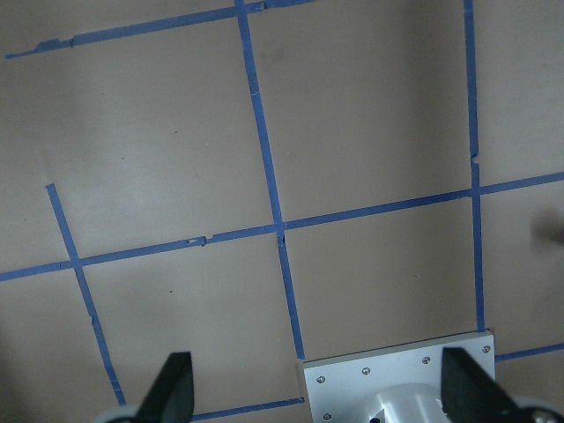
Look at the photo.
Q1. Work out how far point x=262, y=15 is from the camera's viewpoint. Measure in cm. Leave out the unit.
A1. 42.6

Q2. Would you say point x=172, y=113 or point x=477, y=311 is farther from the camera?
A2. point x=477, y=311

Q3. Does point x=243, y=344 sit beyond the 88 cm mark from the camera? Return a boolean.
A3. false

